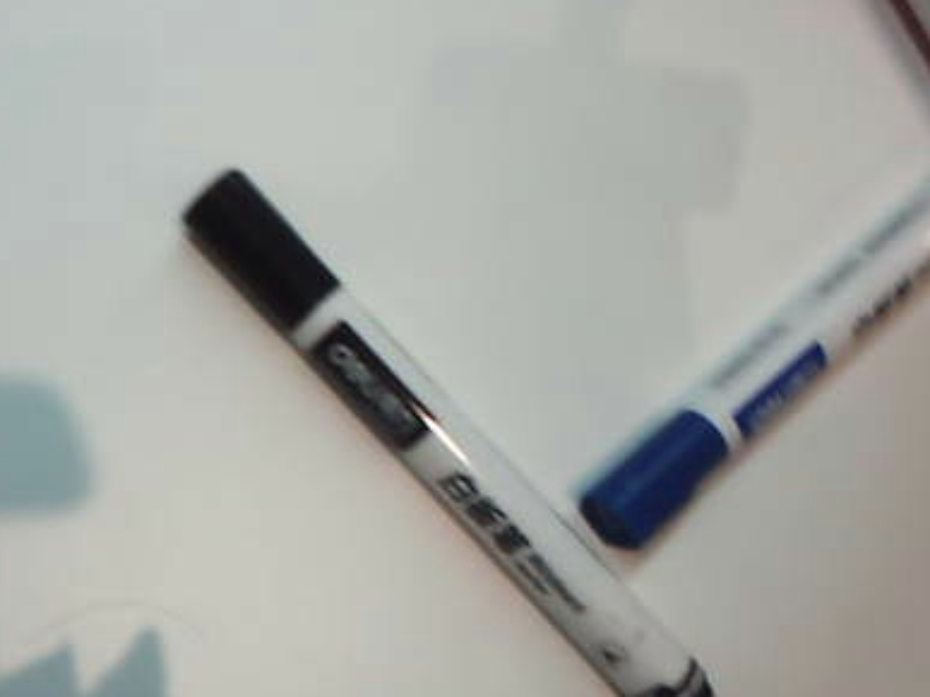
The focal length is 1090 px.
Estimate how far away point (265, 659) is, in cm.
21.1
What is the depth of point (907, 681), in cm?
24.9
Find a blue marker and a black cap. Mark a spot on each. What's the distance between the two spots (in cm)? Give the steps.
Blue marker: pixel (844, 301), depth ≈ 24.3 cm
Black cap: pixel (236, 227), depth ≈ 20.8 cm
Offset in the image plane ≈ 13.1 cm
Depth offset = 24.3 − 20.8 = 3.5 cm
Total distance = √(offset in the image plane² + depth offset²) = √(13.1² + 3.5²) = 13.6 cm
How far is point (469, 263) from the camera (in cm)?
23.3
